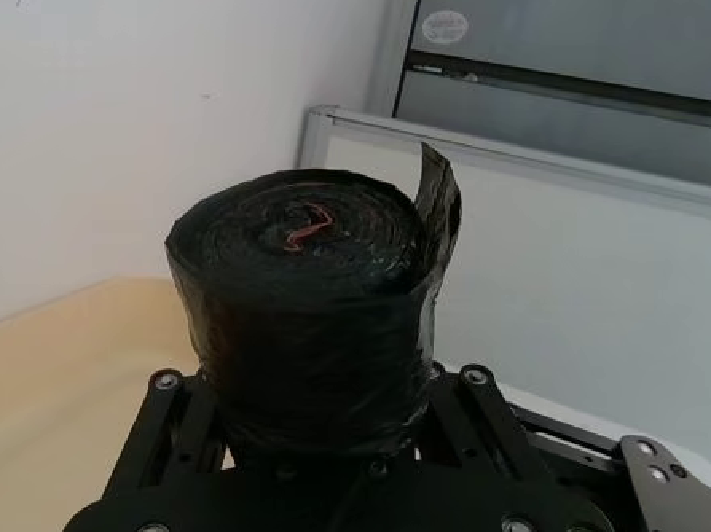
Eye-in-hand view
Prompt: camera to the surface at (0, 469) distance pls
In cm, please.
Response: 40.9 centimetres.

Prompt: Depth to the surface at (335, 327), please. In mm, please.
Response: 115 millimetres.

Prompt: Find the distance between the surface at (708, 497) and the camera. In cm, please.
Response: 18.2 centimetres.

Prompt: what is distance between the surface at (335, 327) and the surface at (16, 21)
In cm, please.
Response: 35.1 centimetres.

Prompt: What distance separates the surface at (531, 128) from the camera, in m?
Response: 1.208 metres.

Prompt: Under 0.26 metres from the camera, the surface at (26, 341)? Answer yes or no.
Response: No.

